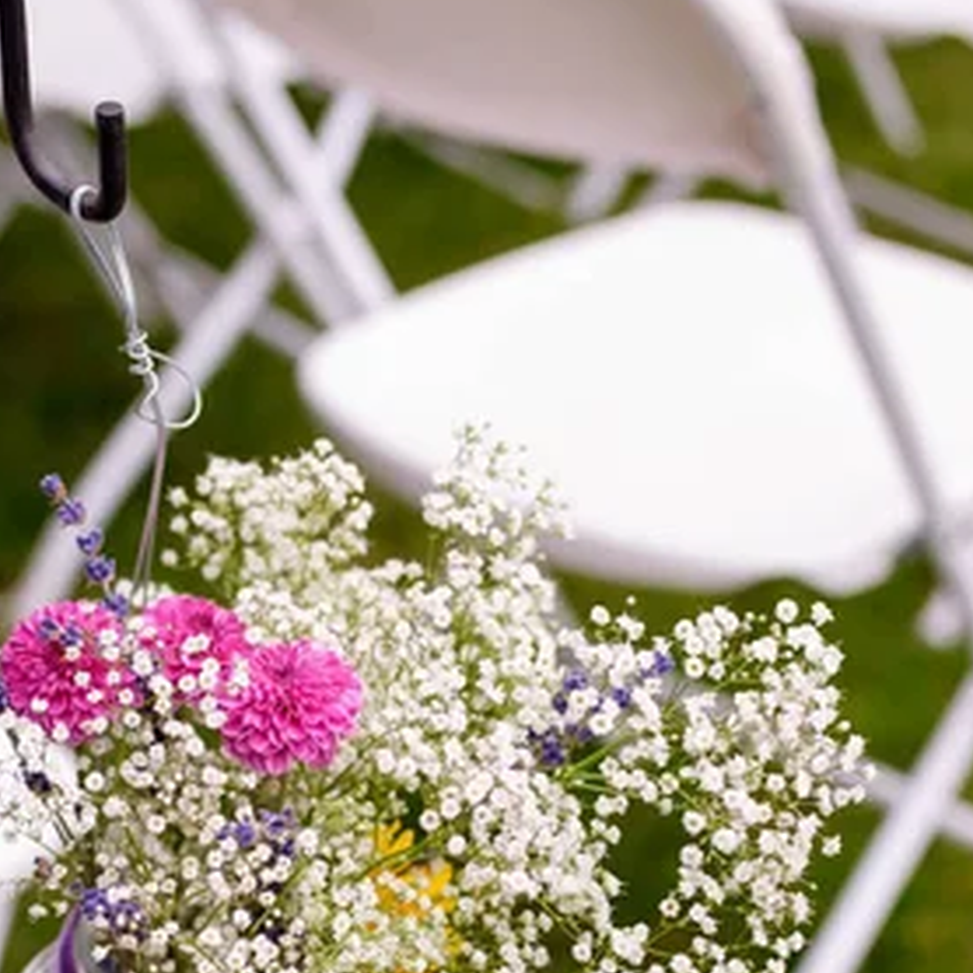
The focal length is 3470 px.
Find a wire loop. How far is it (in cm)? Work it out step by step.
Position in the image: (141, 365)
Opposite edges: (89, 187), (141, 596)
Apparent size = √((141 - 89)² + (596 - 187)²) = 412 px
Actual size ≈ 10.1 cm
Distance from the camera = focal length · actual size / apparent size = 3470 · 10.1 / 412 = 85.1 cm
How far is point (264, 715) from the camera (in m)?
0.842
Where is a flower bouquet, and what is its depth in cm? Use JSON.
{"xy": [355, 883], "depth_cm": 88.3}
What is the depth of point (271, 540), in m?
0.933
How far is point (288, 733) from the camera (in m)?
0.841
